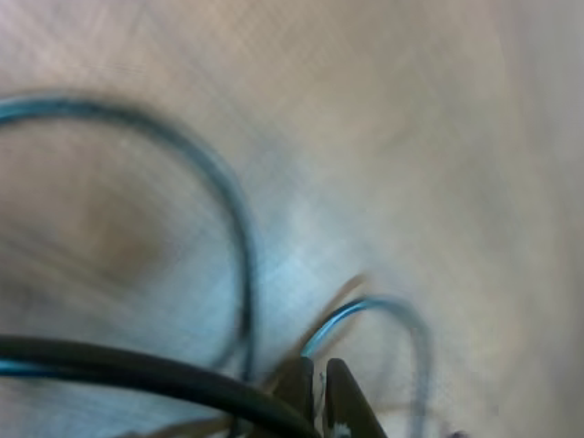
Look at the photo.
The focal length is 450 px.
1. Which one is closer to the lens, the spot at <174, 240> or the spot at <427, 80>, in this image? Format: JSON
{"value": "spot at <174, 240>"}
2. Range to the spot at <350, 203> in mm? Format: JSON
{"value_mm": 130}
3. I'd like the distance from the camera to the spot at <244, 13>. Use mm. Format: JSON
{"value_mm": 95}
